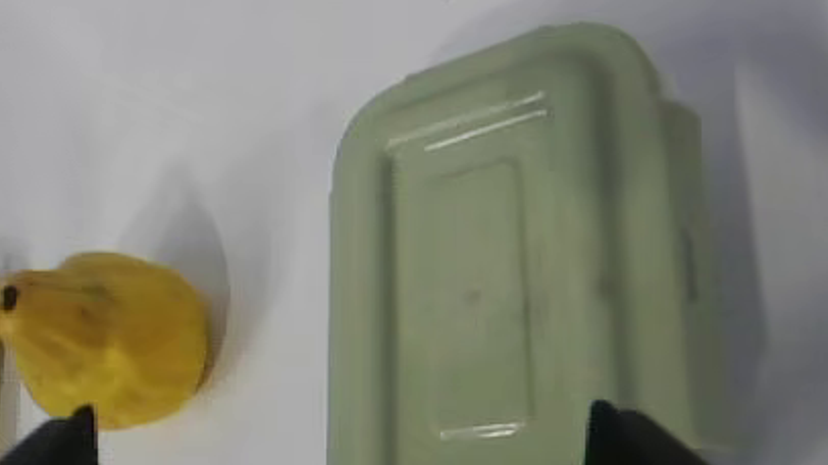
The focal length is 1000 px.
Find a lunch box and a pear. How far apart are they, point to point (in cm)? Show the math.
Lunch box: pixel (529, 302), depth ≈ 25.1 cm
Pear: pixel (109, 335), depth ≈ 35.4 cm
Difference across the image ≈ 13.1 cm
Depth difference = 35.4 − 25.1 = 10.3 cm
Straight-line distance = √(difference across the image² + depth difference²) = √(13.1² + 10.3²) = 16.7 cm
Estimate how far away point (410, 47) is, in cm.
37.7
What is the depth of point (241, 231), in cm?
40.4
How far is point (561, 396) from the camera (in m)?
0.239
